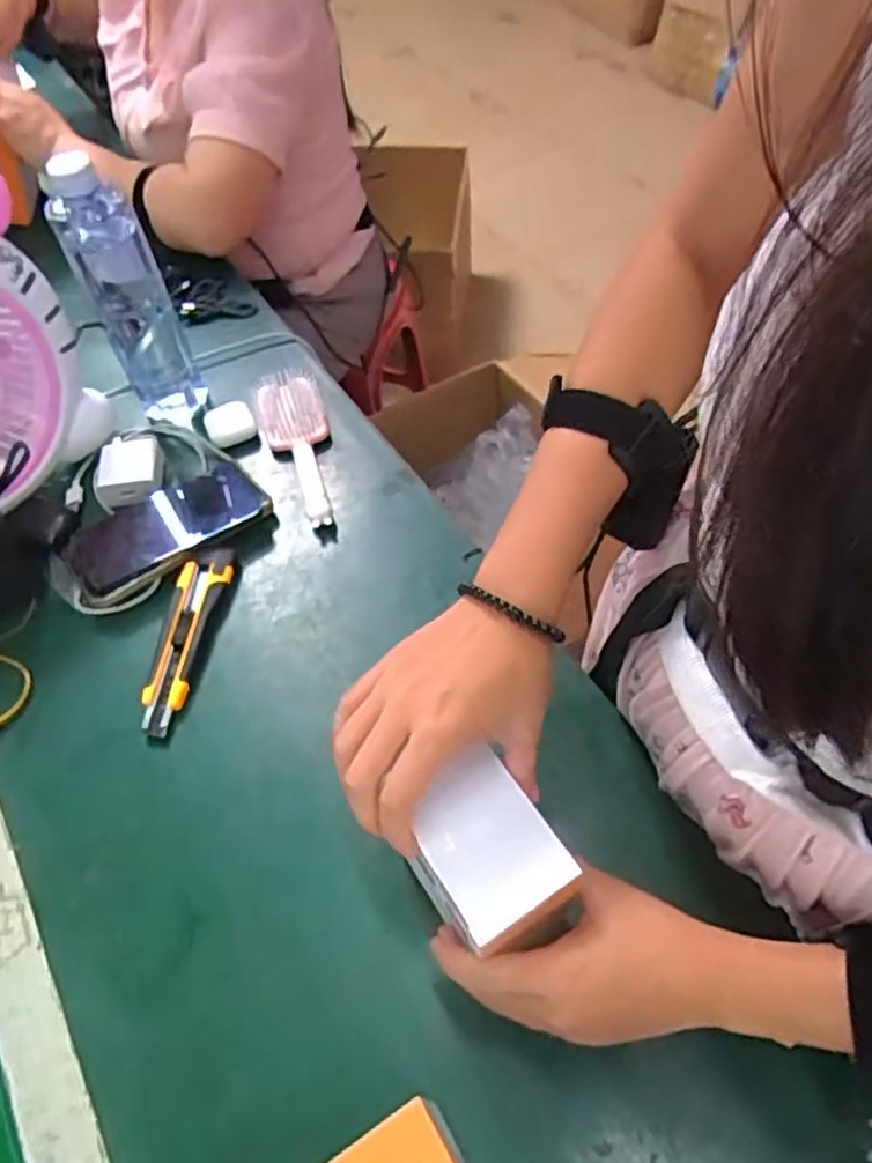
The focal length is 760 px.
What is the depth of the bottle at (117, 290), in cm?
65.7
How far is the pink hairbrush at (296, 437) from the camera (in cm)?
69.0
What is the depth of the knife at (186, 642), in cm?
57.8
